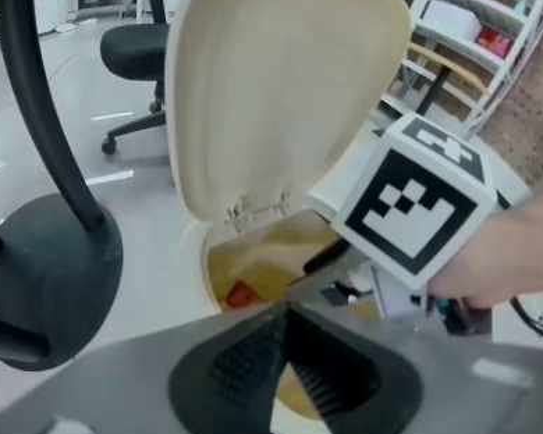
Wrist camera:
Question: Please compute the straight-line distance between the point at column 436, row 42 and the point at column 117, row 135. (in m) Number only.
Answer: 2.755

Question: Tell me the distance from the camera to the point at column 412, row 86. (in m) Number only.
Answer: 1.779

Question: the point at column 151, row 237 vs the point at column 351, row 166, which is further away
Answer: point at column 351, row 166

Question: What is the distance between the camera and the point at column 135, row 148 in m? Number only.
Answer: 0.749

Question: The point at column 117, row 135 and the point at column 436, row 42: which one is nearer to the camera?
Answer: point at column 117, row 135

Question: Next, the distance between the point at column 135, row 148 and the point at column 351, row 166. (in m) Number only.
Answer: 1.041

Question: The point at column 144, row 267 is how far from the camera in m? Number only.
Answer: 0.519

